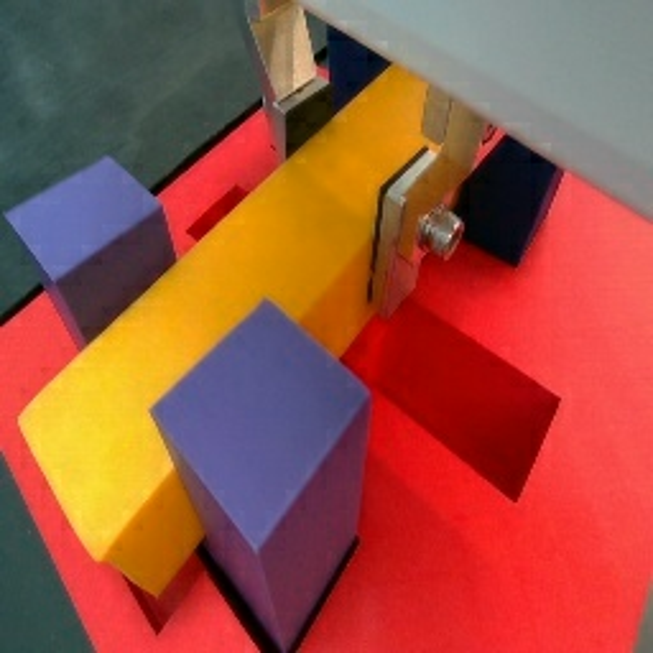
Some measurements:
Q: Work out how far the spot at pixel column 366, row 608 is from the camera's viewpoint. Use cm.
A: Approx. 10.7 centimeters
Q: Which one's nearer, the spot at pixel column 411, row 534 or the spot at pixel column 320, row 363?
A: The spot at pixel column 320, row 363
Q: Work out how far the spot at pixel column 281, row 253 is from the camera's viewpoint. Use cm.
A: Approx. 11.4 centimeters
